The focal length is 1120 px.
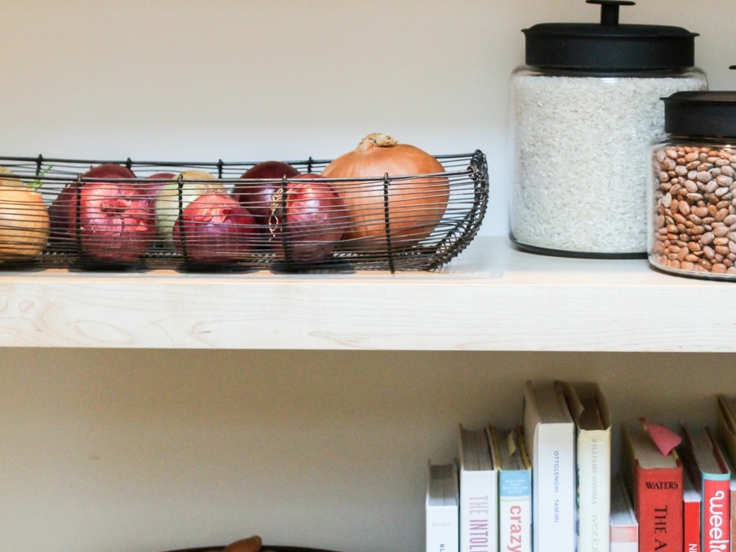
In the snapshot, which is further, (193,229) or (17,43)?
(17,43)

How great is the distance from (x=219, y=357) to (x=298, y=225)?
1.14 feet

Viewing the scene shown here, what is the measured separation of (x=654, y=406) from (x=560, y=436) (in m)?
0.23

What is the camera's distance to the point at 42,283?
857 mm

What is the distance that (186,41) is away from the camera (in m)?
1.13

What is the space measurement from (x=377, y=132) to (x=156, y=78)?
0.23 m

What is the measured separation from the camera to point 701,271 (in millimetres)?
823

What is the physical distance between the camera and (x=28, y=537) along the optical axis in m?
1.23

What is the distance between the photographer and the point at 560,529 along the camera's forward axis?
95cm

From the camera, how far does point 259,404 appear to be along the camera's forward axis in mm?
1181

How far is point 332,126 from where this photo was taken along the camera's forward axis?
1.12 metres

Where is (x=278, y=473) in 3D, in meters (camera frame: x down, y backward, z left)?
(0.21, -1.19, 0.09)

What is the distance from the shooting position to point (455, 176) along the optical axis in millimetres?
876

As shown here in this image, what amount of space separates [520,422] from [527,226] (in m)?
0.25

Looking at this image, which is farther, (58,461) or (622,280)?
(58,461)

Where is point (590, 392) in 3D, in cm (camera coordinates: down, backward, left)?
(11, -108, -22)

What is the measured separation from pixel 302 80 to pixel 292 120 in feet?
0.14

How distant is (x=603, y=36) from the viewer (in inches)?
35.6

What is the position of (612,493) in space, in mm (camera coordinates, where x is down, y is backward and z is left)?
(204, -1033, -229)

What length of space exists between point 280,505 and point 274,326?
416mm

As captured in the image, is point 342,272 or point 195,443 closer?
point 342,272
